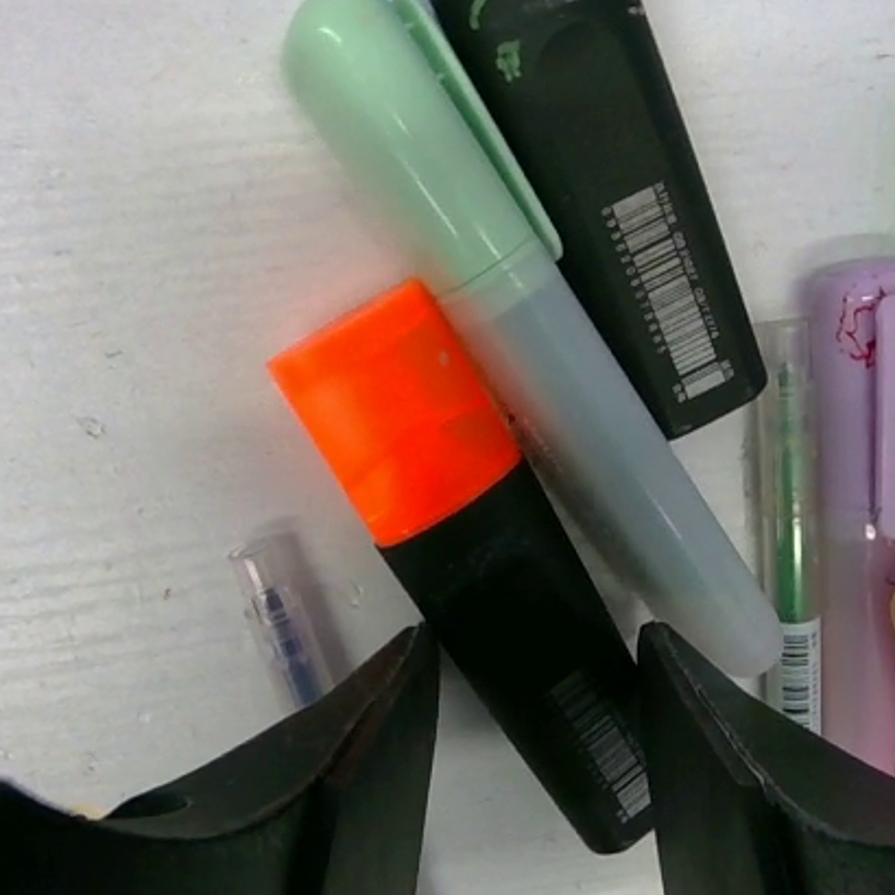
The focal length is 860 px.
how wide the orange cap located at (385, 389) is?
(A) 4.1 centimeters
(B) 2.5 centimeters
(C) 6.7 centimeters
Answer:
B
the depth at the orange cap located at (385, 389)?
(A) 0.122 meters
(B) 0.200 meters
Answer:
A
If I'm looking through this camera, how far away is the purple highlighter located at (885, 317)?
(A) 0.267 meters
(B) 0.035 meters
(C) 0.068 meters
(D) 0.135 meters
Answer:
D
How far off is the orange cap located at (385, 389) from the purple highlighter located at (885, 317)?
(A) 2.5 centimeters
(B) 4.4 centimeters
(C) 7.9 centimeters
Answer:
C
